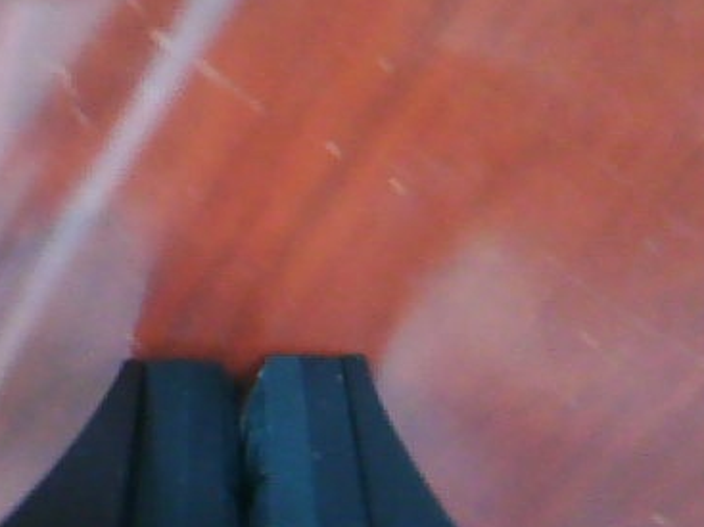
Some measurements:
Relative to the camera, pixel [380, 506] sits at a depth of 9.1 cm.
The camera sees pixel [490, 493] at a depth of 13.9 cm.
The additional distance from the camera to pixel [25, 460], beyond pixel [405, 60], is 2.1 cm.
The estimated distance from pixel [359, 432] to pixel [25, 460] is 5.5 cm.
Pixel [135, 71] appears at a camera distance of 10.8 cm.
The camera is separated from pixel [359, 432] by 10.3 cm.
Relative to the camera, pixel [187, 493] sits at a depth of 9.4 cm.
